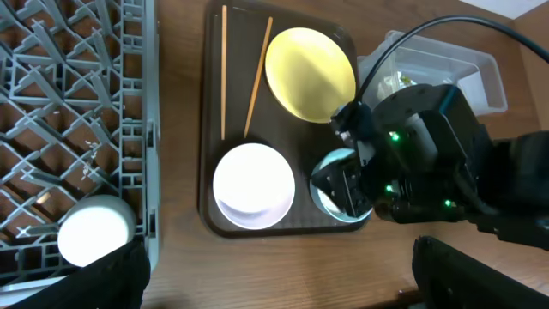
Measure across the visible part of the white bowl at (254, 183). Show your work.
Real size ≈ 12.0 cm
Opposite edges: (253, 143), (253, 228)
Size in the image = 228 - 143 = 85 px
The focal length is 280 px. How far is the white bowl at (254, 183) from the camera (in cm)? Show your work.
Depth = focal length × real size / size in the image = 280 × 12.0 / 85 = 39.5 cm
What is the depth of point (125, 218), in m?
0.296
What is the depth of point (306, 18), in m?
0.540
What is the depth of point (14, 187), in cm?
32.5
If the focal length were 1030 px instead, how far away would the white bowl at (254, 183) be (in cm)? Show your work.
Depth = focal length × real size / size in the image = 1030 × 12.0 / 85 = 145.4 cm
